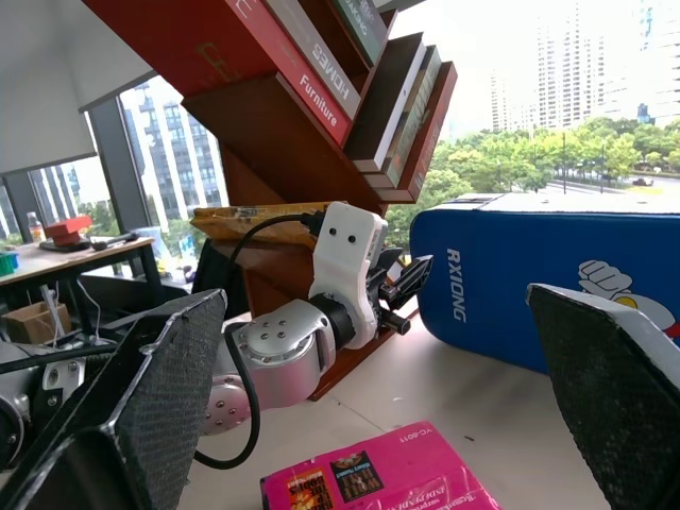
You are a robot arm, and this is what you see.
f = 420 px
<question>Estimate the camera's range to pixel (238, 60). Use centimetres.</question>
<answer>36.2 cm</answer>
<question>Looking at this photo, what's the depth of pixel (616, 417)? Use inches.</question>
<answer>2.7 in</answer>
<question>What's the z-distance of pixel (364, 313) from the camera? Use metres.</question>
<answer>0.330 m</answer>
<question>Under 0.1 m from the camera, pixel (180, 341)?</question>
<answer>yes</answer>
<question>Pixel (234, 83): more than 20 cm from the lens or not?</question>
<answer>yes</answer>
